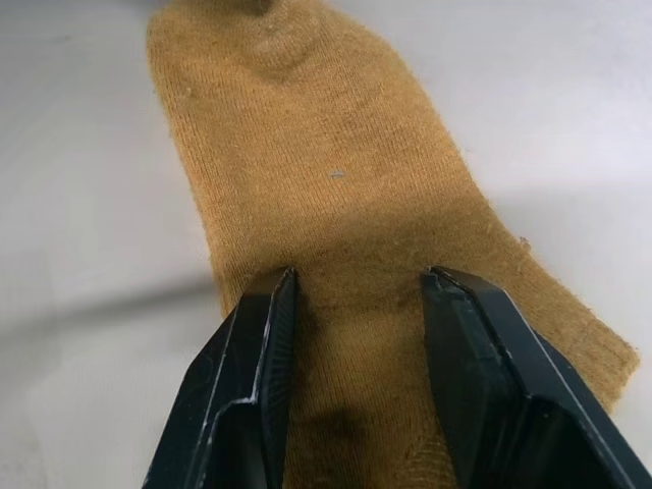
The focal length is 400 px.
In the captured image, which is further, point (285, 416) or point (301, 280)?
point (301, 280)

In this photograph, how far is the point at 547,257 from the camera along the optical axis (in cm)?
12.0

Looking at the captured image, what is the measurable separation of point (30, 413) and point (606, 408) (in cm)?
13.1

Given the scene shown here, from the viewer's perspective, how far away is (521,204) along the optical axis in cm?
12.7

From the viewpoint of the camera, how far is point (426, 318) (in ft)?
0.31

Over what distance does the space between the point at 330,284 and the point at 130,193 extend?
0.06 metres

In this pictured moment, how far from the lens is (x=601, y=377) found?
3.61 inches

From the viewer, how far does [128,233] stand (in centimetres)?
10.8

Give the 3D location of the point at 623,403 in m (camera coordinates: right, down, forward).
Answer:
(0.074, 0.039, 0.096)

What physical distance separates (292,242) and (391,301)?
0.03 m

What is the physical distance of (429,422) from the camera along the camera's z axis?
8.7cm

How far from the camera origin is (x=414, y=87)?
0.12 meters

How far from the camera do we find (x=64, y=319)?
97mm

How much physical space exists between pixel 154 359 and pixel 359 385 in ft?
0.16

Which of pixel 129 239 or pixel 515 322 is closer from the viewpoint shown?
pixel 515 322

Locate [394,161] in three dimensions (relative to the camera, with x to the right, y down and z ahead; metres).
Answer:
(0.021, -0.023, 0.110)

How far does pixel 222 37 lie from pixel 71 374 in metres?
0.10

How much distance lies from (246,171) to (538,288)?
0.08m

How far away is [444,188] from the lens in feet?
0.36

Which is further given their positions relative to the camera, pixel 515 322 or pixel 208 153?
pixel 208 153

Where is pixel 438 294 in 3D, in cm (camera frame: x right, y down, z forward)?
(2.5, 1.1, 8.3)
